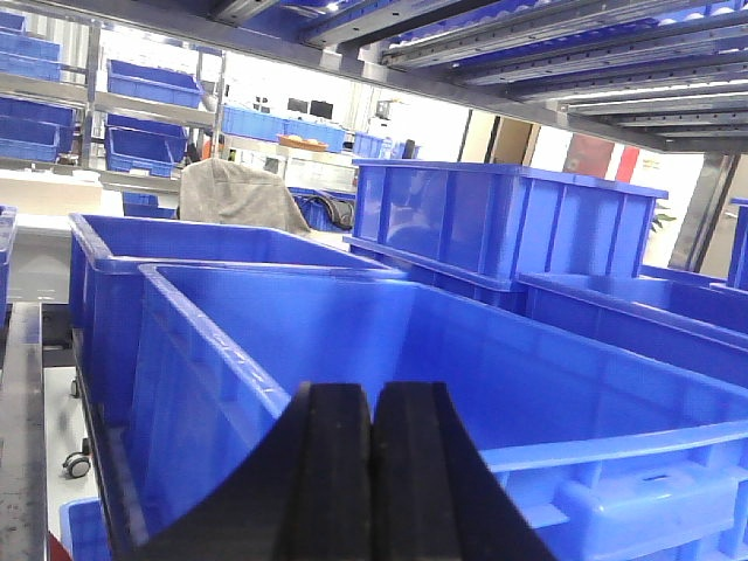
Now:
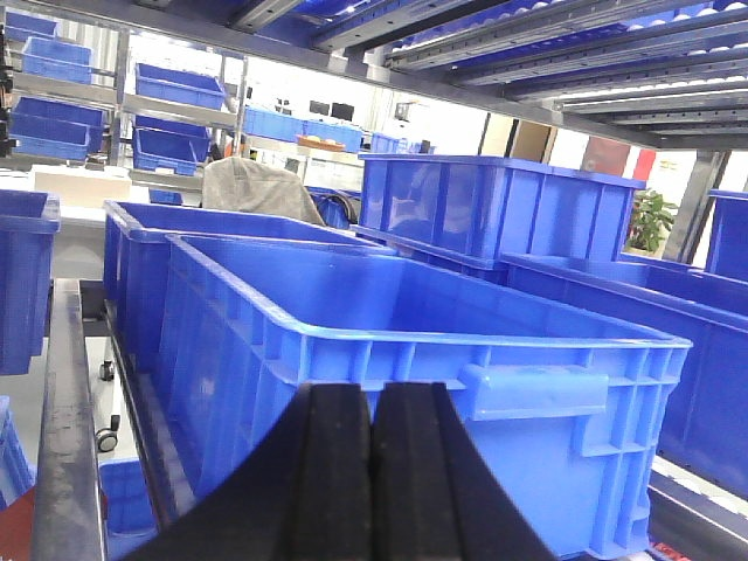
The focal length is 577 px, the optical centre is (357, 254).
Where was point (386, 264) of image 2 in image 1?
[395, 290]
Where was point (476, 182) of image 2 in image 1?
[490, 193]
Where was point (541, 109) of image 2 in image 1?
[545, 110]
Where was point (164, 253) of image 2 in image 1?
[136, 287]
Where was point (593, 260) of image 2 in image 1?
[614, 276]
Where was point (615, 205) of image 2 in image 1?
[636, 215]
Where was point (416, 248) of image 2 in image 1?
[420, 264]
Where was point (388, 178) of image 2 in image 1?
[386, 185]
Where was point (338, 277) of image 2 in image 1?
[342, 308]
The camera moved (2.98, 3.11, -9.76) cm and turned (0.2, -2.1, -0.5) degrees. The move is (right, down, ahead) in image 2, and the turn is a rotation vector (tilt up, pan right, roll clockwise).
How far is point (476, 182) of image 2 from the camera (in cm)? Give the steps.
Match in image 1: (490, 193)
Lens distortion: small
With the camera's turn undone = (490, 193) rotated by (-0.2, 2.1, 0.5) degrees = (513, 196)
Parallax in x = 513 - 476 = 37 px
Pixels from centre = 513 - 357 = 156 px
Depth = (focal length * move right - pixels from centre * move ahead) / parallax = (577 * 2.98 - 156 * (-9.76)) / 37 = (1719.46 - (-1522.56)) / 37 = 3242.02 / 37 = 87.6 cm
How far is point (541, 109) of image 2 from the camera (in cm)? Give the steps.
Match in image 1: (545, 110)
Lens distortion: small
With the camera's turn undone = (545, 110) rotated by (-0.2, 2.1, 0.5) degrees = (570, 112)
Parallax in x = 570 - 541 = 29 px
Pixels from centre = 570 - 357 = 213 px
Depth = (focal length * move right - pixels from centre * move ahead) / parallax = (577 * 2.98 - 213 * (-9.76)) / 29 = (1719.46 - (-2078.88)) / 29 = 3798.34 / 29 = 131.0 cm
